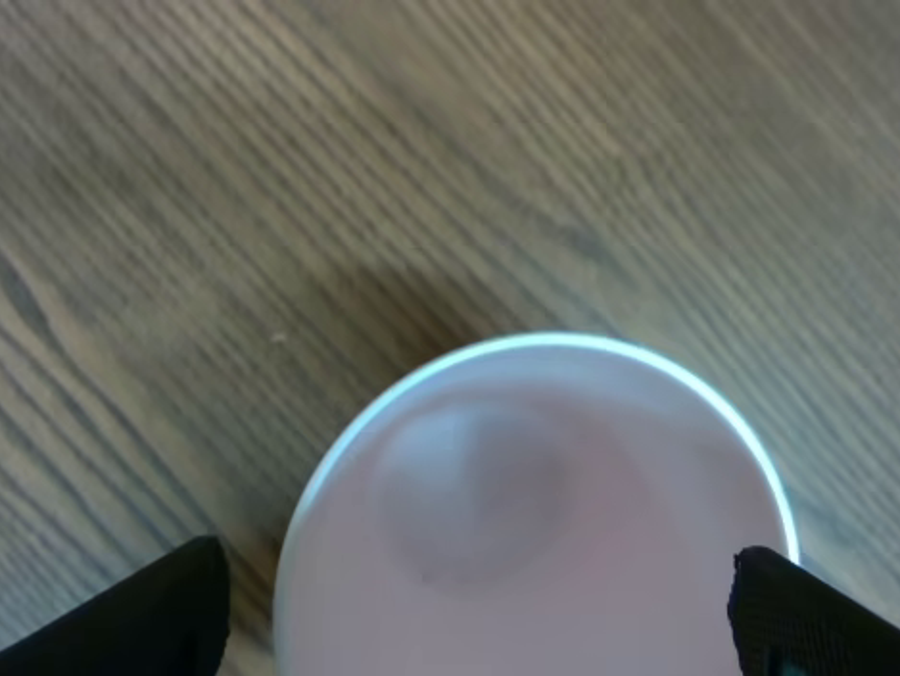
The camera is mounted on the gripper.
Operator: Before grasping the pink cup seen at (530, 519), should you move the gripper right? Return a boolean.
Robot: true
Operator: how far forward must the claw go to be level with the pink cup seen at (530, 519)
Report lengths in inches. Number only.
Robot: 2.3
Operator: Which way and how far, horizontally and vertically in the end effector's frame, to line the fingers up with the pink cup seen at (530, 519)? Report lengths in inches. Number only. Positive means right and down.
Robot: (0.5, 1.7)
